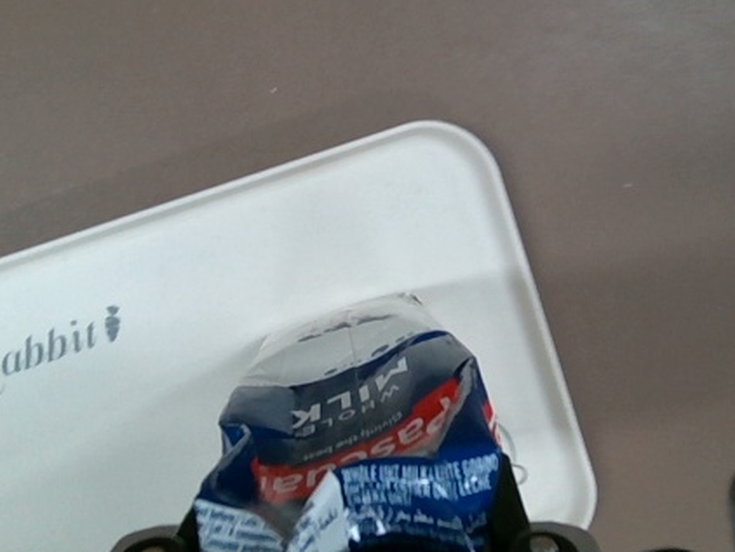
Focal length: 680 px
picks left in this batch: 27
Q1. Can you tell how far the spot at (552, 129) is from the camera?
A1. Around 12.1 inches.

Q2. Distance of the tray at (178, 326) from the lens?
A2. The camera is 12.5 inches from the tray at (178, 326).

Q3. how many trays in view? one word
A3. One

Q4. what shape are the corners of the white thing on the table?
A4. The visible corners are rounded.

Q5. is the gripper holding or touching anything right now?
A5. Yes, it has a crumpled blue and white milk package between its fingers.

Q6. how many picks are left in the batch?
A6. There are 27 picks left in the batch.

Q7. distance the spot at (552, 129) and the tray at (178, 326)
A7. Close to 7.7 inches.

